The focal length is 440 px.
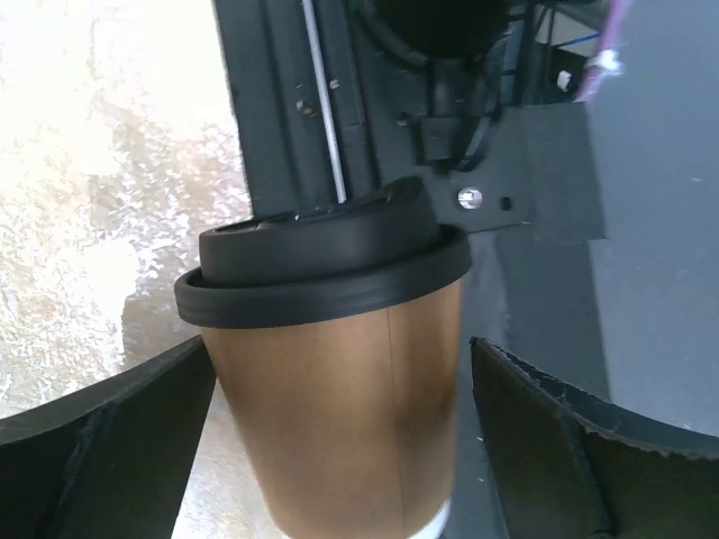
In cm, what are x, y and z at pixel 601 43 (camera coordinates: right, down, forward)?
(11.6, -11.4, 21.4)

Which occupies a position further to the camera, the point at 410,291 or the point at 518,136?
the point at 518,136

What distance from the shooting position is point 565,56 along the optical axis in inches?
8.20

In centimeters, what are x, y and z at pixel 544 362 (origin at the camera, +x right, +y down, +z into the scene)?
(8.3, 4.2, 20.3)

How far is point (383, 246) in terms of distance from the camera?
10.1 centimetres

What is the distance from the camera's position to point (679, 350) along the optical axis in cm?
22.7

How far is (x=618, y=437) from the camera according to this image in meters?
0.068

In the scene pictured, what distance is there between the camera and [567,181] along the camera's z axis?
0.673 ft

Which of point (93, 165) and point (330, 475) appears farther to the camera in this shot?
point (93, 165)

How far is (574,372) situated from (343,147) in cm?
15.0

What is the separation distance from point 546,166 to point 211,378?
167 mm

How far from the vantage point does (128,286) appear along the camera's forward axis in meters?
0.160

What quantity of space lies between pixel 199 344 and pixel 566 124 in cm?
18.7

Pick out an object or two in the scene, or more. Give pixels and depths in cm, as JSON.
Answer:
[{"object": "coffee", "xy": [337, 416], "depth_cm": 10.5}, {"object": "desk", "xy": [100, 202], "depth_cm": 15.7}]

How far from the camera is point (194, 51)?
0.548ft

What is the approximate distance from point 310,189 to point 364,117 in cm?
3.7

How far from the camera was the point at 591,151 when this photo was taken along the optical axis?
211 mm
